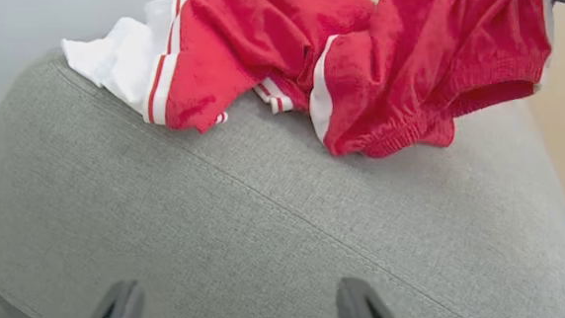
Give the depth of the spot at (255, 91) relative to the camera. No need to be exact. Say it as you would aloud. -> four hundred eight millimetres
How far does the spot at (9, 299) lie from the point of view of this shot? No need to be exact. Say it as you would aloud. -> four hundred two millimetres
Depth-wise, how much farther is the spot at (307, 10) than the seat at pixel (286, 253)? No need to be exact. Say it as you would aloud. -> sixty-four millimetres
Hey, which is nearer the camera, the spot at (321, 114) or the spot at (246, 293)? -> the spot at (246, 293)
